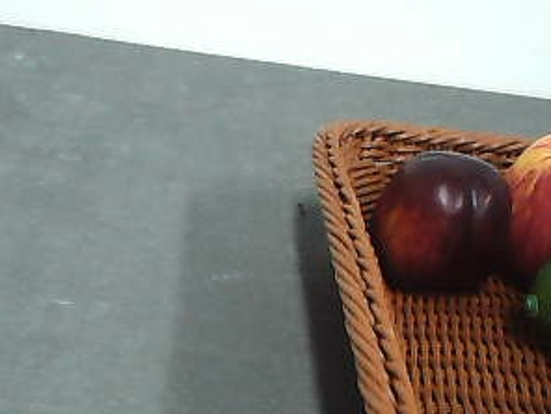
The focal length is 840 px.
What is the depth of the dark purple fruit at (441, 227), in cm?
37.8
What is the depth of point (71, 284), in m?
0.382
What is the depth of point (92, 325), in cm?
35.7
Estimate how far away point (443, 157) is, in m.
0.384
